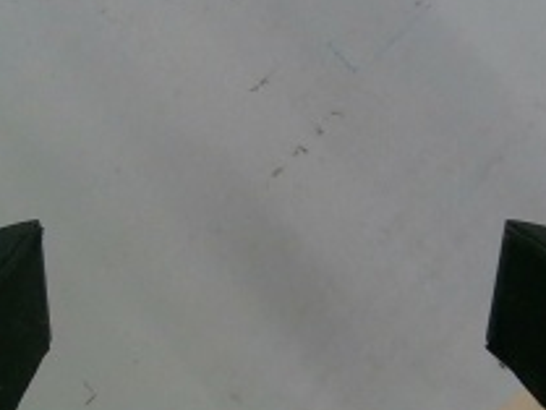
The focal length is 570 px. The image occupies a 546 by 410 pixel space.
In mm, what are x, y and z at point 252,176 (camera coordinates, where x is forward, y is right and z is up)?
(205, -8, 10)

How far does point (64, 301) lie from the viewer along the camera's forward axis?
0.20 m

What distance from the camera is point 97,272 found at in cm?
20.2

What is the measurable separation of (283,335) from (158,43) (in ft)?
0.38

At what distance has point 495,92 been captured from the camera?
0.688 ft

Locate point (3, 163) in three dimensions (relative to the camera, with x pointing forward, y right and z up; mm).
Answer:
(199, -99, 15)

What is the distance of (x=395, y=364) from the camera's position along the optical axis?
0.21 m

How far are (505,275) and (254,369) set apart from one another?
0.13 metres

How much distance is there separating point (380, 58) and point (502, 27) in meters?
0.04

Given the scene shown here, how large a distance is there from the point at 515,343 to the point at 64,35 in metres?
0.18

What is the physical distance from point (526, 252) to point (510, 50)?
140mm

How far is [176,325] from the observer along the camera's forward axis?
0.20m

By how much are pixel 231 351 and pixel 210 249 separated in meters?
0.04

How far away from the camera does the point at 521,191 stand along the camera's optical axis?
8.28 inches

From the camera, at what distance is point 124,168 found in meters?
0.20

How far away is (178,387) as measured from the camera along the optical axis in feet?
0.67

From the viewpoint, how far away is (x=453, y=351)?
21.0cm

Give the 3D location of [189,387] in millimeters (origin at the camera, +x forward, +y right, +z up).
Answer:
(204, -31, -67)
